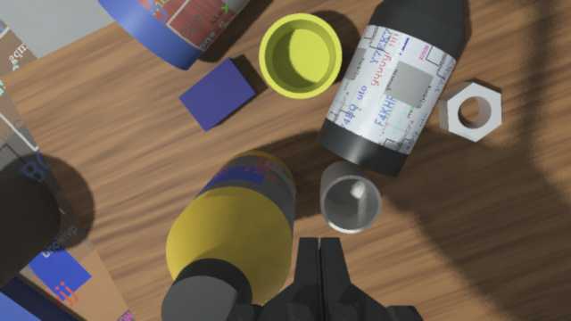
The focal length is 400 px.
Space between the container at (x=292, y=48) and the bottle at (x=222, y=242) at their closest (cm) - 4 centimeters
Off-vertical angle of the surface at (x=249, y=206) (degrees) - 27 deg
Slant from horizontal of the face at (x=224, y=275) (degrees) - 89 deg
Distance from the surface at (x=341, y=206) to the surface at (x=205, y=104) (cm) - 11 centimeters
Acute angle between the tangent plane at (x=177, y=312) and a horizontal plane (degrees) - 0 deg
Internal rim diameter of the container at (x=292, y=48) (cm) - 4 centimeters
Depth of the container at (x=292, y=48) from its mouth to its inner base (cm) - 3 centimeters
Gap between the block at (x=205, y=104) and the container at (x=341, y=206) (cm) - 7 centimeters
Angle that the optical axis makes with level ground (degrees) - 77 deg
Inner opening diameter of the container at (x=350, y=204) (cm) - 3 centimeters
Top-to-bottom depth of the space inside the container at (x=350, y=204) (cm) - 4 centimeters
